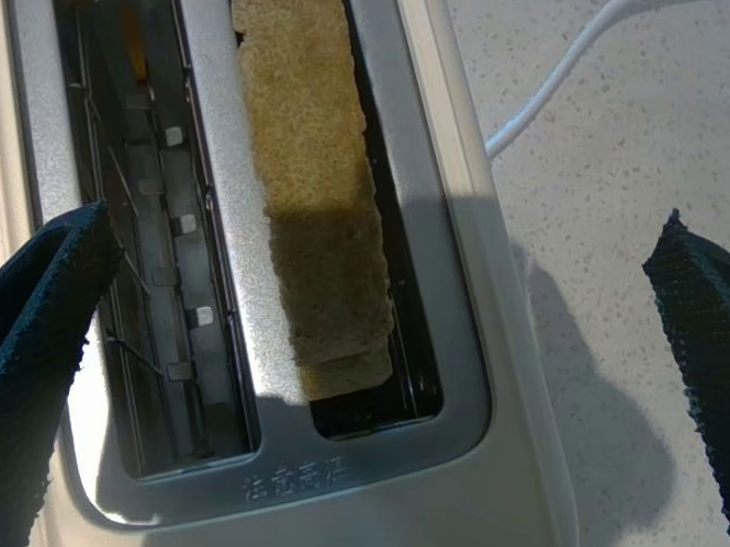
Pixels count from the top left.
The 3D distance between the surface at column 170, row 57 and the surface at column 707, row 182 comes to 0.313 meters.
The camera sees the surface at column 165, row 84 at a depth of 0.170 meters.
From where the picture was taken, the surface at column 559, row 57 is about 0.383 meters away.
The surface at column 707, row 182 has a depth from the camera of 0.385 meters.
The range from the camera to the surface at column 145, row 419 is 0.152 meters.
